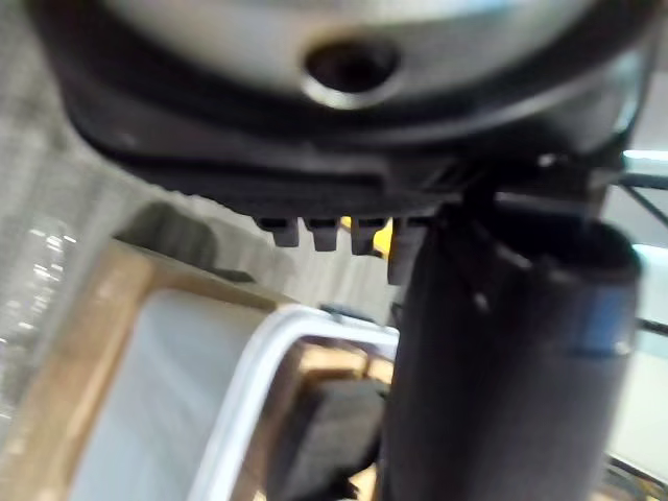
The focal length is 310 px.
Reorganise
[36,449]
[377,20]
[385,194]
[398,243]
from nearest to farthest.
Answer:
[377,20] < [385,194] < [398,243] < [36,449]

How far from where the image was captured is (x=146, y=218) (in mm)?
648

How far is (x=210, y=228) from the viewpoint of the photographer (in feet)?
2.523

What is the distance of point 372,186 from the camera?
2.25 inches

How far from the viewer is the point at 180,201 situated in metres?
0.693

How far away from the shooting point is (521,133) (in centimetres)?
4.7

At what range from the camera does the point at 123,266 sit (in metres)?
0.560

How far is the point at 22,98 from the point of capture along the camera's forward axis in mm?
452

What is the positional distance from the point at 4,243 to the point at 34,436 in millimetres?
370

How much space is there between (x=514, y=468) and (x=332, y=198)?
57mm

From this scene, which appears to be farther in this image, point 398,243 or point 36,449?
point 36,449

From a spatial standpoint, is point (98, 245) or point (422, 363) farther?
point (98, 245)

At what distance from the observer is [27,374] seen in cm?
57.2

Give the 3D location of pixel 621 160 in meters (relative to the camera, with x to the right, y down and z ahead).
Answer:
(0.047, -0.019, 0.054)

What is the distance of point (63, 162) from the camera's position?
0.517 m

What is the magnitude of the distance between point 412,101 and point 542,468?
56mm

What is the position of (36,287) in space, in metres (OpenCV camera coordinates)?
(-0.554, 0.034, 0.546)

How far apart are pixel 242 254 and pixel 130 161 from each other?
33.99 inches

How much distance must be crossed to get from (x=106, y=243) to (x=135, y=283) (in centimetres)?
15.3

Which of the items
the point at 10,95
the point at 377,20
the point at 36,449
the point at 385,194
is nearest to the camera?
the point at 377,20

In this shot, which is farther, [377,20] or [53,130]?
[53,130]

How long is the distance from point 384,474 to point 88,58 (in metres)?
0.090

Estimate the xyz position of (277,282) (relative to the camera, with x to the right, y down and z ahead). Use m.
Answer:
(-0.237, 0.048, 1.026)
